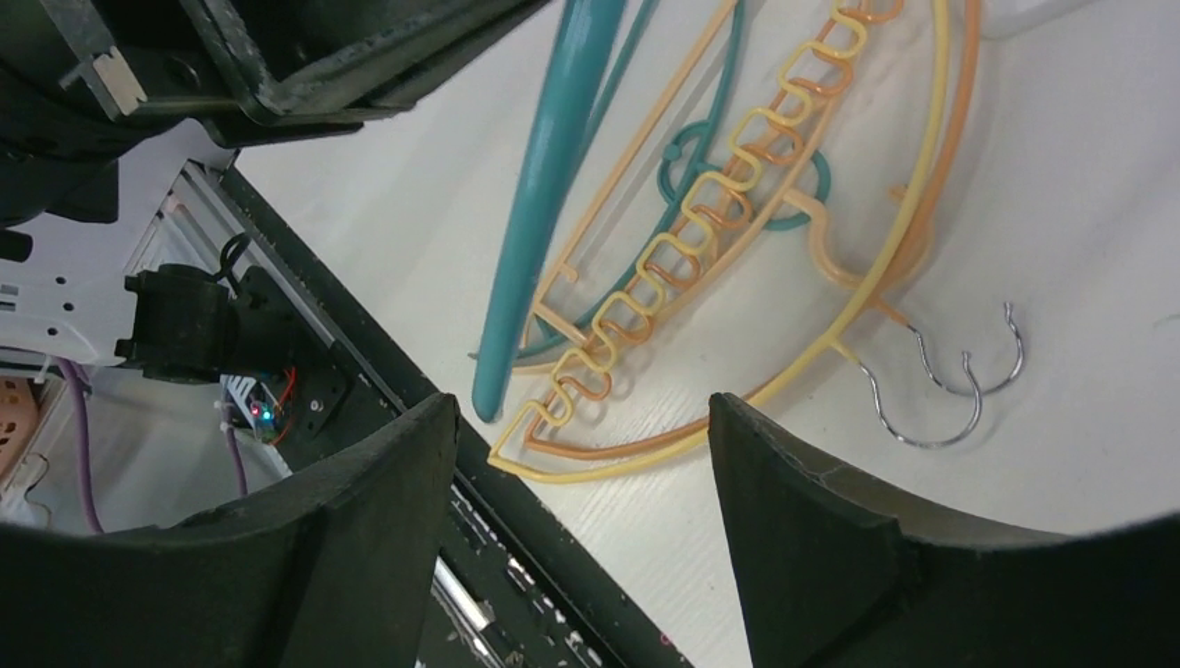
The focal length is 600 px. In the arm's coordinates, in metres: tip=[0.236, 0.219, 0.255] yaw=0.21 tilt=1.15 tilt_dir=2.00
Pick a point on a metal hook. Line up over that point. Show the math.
Metal hook: pixel (977, 393)
Spot straight below the gripper: (765, 437)
Offset right in the picture ~ 0.109 m
Offset up in the picture ~ 0.019 m
Picture right, in the arm's axes = (cos(yaw), sin(yaw)) = (cos(0.21), sin(0.21)) = (0.978, 0.208)
Picture up, in the arm's axes = (-sin(yaw), cos(yaw)) = (-0.208, 0.978)
Move = offset right * picture right + offset up * picture up = 0.109 * (0.978, 0.208) + 0.019 * (-0.208, 0.978) = (0.103, 0.041) m
New position = tip + move = (0.236, 0.219) + (0.103, 0.041) = (0.339, 0.260) m
Distance to move = sqrt(0.103**2 + 0.041**2) = 0.111 m
Lined up before moving (within 0.02 m)? 0.111 >= 0.02, so no
